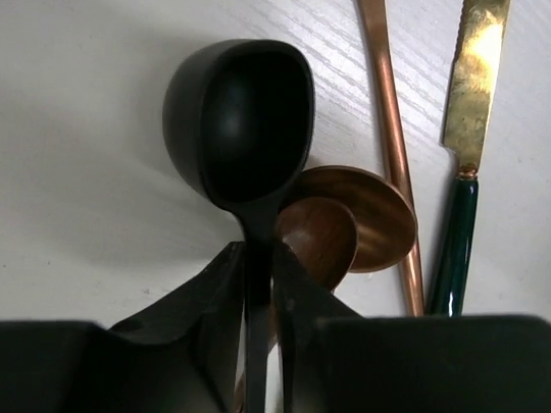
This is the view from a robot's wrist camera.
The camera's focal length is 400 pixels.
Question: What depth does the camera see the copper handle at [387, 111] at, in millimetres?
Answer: 143 mm

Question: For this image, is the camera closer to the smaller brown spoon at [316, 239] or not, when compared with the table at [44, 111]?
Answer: no

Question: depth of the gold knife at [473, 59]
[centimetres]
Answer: 14.5 cm

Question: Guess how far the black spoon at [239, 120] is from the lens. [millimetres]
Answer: 125 mm

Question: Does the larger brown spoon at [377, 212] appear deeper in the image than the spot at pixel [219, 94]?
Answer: yes

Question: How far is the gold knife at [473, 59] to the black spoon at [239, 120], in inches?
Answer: 3.5 in

